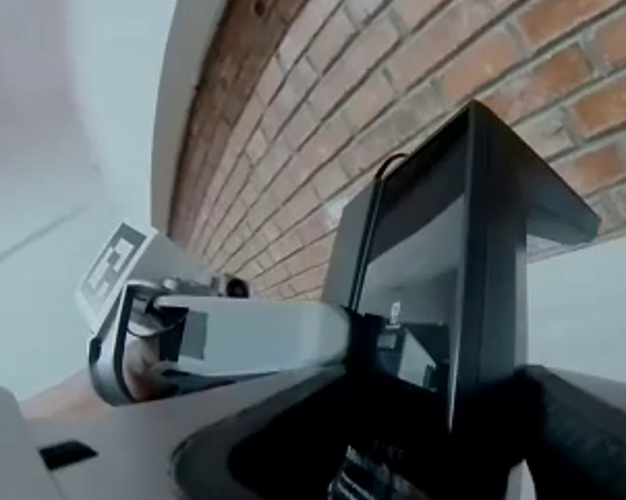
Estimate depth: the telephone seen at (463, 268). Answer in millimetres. 78 mm
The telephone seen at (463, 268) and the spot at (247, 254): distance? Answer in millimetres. 1155 mm
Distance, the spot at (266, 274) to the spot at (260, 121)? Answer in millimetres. 596 mm
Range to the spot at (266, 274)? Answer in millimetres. 1174 mm
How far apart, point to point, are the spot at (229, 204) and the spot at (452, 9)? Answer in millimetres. 921 mm
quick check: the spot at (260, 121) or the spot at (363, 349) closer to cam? The spot at (363, 349)
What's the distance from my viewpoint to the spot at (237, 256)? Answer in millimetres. 1300 mm
